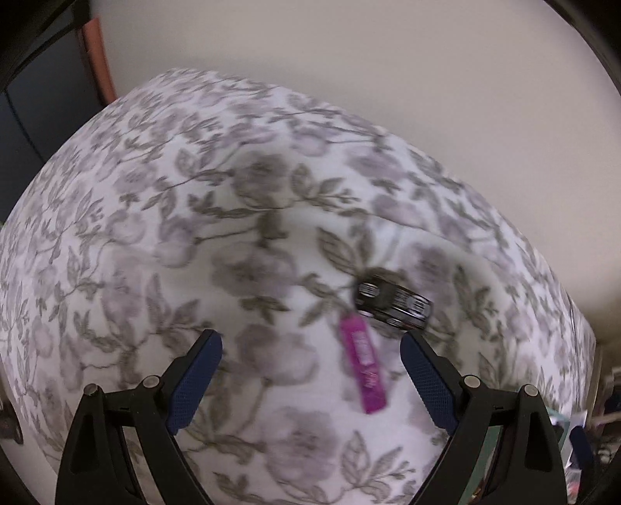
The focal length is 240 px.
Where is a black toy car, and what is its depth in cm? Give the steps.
Location: (378, 298)
Edge pixels: (385, 322), (398, 285)
Size in the image = sqrt((398 - 385)^2 + (322 - 285)^2) = 39 px
True size ≈ 3.2 cm
Distance = focal length * true size / size in the image = 240 * 3.2 / 39 = 19.7 cm
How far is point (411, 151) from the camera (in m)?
0.291
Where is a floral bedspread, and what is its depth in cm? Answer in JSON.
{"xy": [233, 206], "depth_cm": 22.6}
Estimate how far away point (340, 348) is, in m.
0.185
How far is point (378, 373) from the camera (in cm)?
17.0
